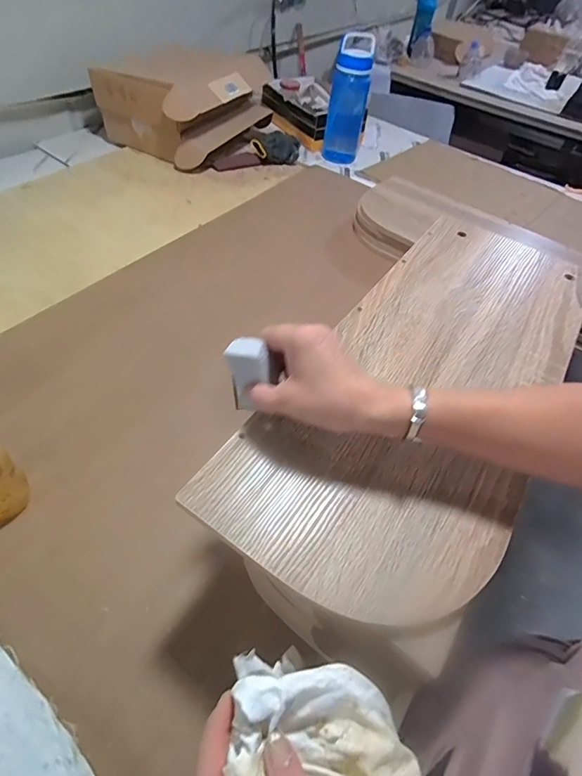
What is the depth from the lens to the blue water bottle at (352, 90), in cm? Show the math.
Edges: (358, 31), (339, 165)
Physical span across the line of sight ≈ 36.5 cm
Span in the image = √((358 - 339)² + (165 - 31)²) = 135 px
Focal length ≈ 410 px
Distance = focal length · physical span / span in the image = 410 · 36.5 / 135 = 110.9 cm
